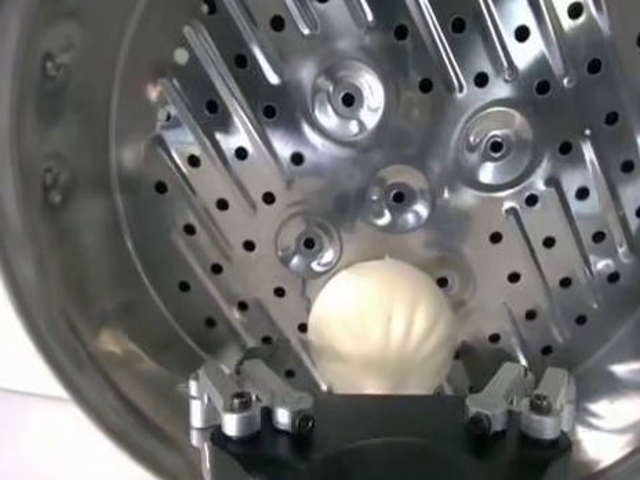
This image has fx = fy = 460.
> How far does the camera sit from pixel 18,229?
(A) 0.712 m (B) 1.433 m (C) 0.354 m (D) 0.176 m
D
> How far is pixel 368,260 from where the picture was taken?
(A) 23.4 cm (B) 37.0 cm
A
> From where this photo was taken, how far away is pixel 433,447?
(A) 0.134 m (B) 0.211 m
A
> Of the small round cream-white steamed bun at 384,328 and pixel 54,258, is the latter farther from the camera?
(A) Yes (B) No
B
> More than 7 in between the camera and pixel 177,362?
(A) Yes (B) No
A
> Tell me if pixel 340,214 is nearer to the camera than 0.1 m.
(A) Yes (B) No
B
